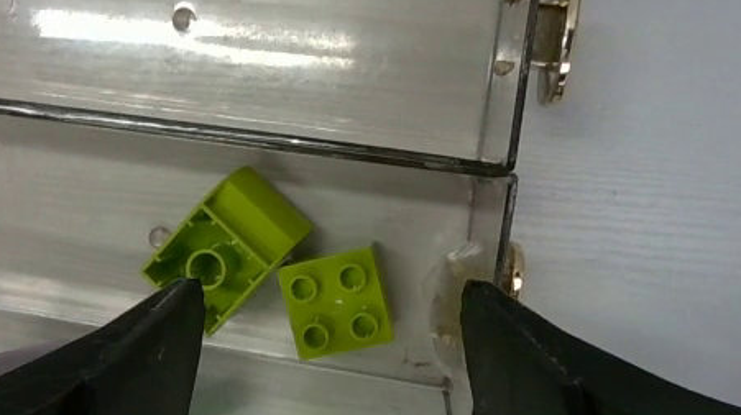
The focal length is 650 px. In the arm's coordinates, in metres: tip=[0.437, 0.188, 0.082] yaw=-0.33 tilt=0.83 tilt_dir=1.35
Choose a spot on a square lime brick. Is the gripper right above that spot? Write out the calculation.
Square lime brick: pixel (332, 292)
Where the gripper would land: (353, 264)
Offset right in the image ≈ -0.006 m
Offset up in the image ≈ -0.010 m
Image right, in the arm's axes = (cos(yaw), sin(yaw)) = (cos(-0.33), sin(-0.33)) = (0.946, -0.324)
Image up, in the arm's axes = (-sin(yaw), cos(yaw)) = (0.324, 0.946)
Move = offset right · image right + offset up · image up = -0.006 · (0.946, -0.324) + (-0.010) · (0.324, 0.946) = (-0.009, -0.008) m
Target = tip + move = (0.437, 0.188) + (-0.009, -0.008) = (0.428, 0.180) m
Distance to move = √((-0.009)² + (-0.008)²) = 0.012 m
Lined up (within 0.02 m)? 0.012 < 0.02, so yes
